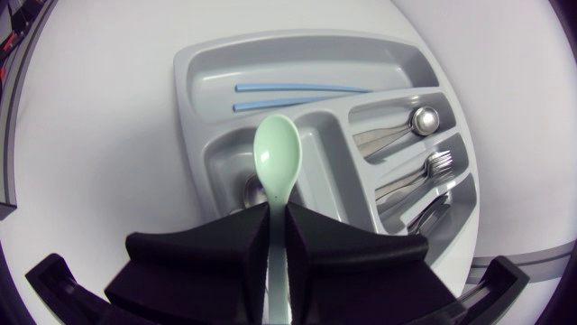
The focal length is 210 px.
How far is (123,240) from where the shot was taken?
0.404 feet

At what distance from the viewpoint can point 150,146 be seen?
0.500ft

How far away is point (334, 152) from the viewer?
0.169 metres

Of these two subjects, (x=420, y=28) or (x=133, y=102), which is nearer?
(x=133, y=102)

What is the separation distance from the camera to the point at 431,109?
25.0cm

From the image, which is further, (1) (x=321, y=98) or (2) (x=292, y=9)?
(2) (x=292, y=9)

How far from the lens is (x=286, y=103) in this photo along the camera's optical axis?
19.8 cm

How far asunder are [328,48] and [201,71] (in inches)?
5.50

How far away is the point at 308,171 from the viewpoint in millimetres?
176

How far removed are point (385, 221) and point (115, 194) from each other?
0.248 meters

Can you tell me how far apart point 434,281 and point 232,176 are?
0.506 feet

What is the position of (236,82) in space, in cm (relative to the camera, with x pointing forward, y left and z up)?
(19.0, 4.3, 6.8)

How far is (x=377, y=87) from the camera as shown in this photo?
0.839ft

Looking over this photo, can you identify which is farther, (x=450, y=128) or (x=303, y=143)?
(x=450, y=128)

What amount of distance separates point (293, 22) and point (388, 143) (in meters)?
0.206

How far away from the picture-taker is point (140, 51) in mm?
169

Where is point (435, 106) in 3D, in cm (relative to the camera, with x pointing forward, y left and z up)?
(24.8, -24.4, 7.2)
